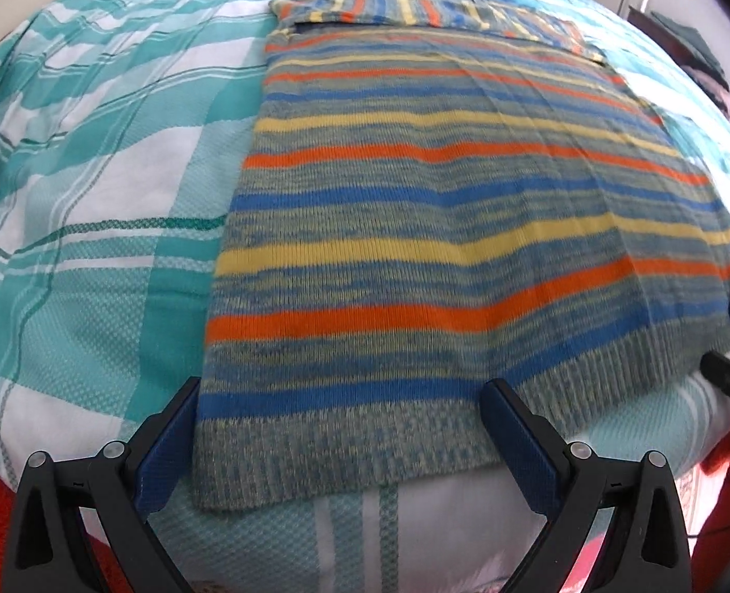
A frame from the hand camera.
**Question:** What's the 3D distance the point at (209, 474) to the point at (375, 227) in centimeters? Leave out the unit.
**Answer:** 10.3

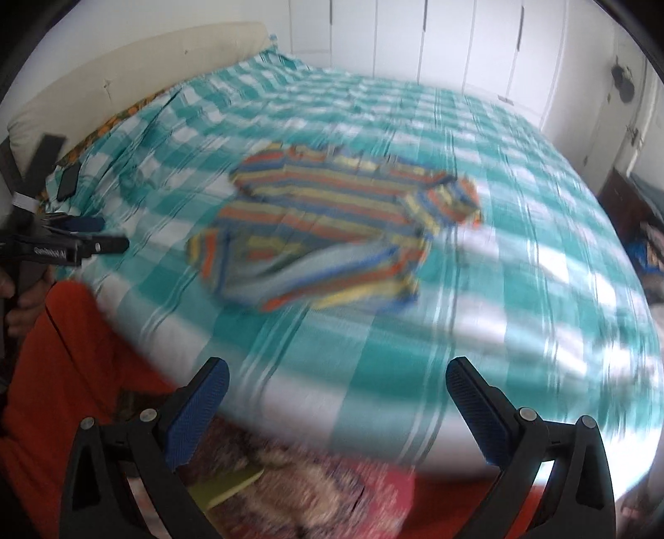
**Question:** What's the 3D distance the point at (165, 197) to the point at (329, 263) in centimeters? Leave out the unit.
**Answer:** 46.5

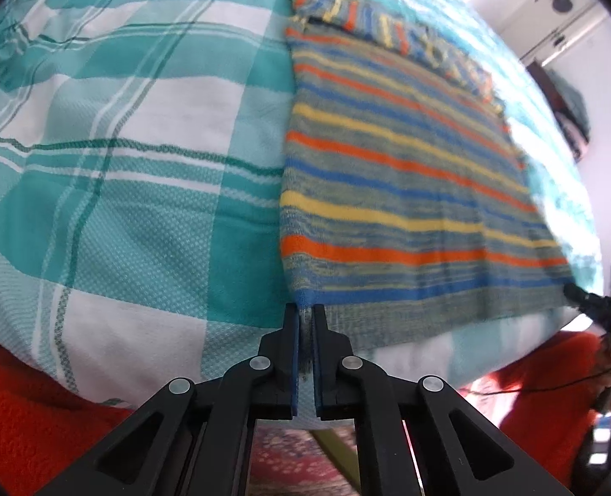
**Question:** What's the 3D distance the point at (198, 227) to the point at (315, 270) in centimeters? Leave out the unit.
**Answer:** 6.8

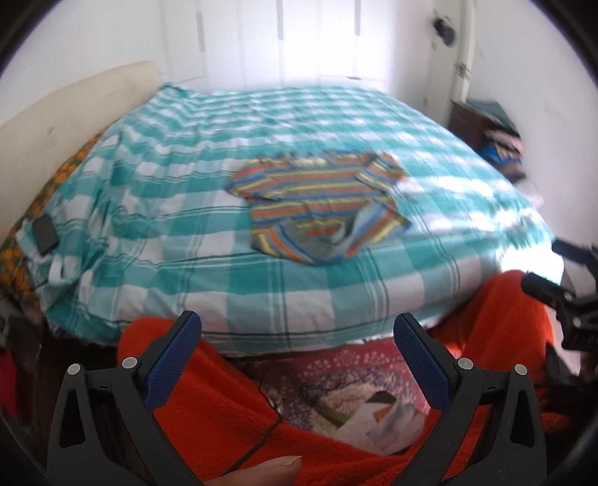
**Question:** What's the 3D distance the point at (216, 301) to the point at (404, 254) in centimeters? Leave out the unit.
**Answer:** 37.0

